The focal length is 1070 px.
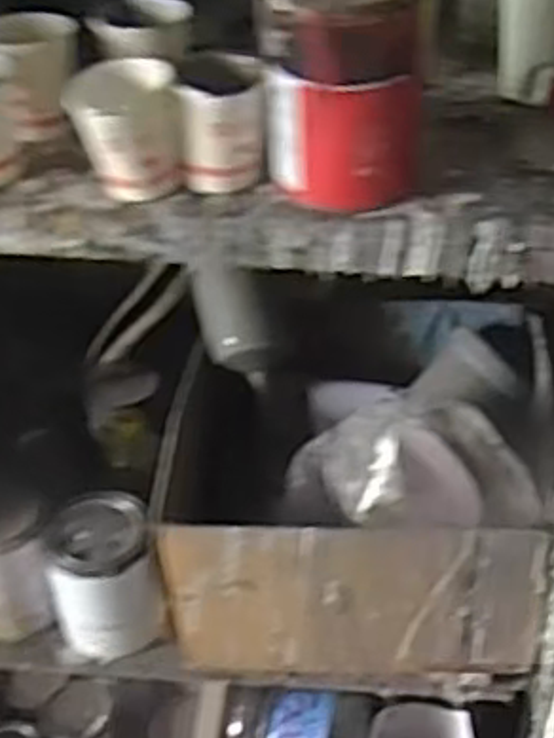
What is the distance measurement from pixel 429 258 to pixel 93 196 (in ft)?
0.822

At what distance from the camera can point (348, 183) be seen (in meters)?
0.767

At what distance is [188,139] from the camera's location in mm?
800

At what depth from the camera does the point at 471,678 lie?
101.2 cm

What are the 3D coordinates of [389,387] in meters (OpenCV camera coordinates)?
(0.121, 0.022, 1.137)

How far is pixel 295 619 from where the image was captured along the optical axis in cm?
96.1

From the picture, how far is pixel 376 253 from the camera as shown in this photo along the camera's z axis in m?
0.793

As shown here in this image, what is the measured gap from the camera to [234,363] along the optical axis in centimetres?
111.7

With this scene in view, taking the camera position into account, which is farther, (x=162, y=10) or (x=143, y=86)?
(x=162, y=10)

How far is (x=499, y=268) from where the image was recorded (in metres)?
0.785

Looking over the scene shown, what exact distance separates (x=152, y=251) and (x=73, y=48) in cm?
17.8

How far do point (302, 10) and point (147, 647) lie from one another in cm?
61.5

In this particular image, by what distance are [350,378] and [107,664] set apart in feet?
1.282

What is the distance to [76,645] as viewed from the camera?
1.067m

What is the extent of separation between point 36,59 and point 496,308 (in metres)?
0.547

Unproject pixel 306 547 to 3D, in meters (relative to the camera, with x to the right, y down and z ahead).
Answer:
(0.026, 0.155, 0.915)

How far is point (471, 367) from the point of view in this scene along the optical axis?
110.0 cm

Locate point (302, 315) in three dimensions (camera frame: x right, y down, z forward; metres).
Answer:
(0.027, -0.051, 1.110)

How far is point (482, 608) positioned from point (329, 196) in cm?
40.3

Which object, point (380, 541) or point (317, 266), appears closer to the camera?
point (317, 266)
